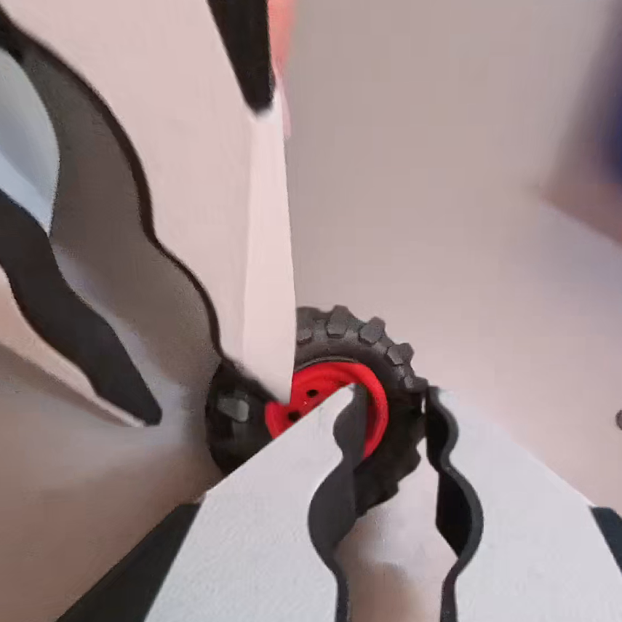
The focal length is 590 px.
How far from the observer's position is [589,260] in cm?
19.1

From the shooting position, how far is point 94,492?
159 millimetres

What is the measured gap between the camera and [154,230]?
0.104 m

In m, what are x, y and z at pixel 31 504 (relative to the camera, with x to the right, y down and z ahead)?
(-0.072, 0.053, 0.157)

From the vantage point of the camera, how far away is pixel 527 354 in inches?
7.13

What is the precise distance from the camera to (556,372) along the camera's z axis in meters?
0.181

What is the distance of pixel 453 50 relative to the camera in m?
0.201

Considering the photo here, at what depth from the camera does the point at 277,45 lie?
5.22 inches

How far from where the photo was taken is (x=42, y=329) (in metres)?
0.118

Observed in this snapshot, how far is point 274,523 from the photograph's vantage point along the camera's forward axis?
0.087m
